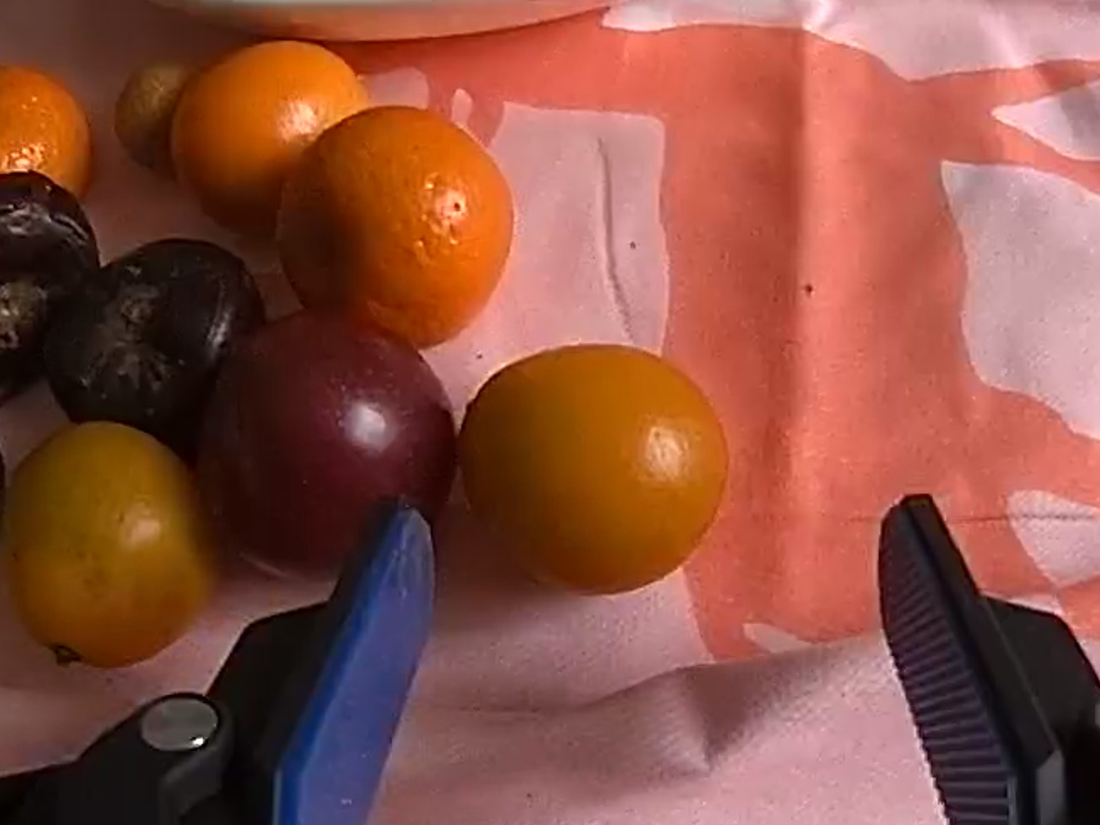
When the orange at (592, 467) is pulled away from the plum, which side of the orange at (592, 467) goes first, left or right?
=> right
If things can only be pushed leftward in the camera's view, which of the orange at (592, 467) or the plum should be pushed to widen the gap between them?
=> the plum
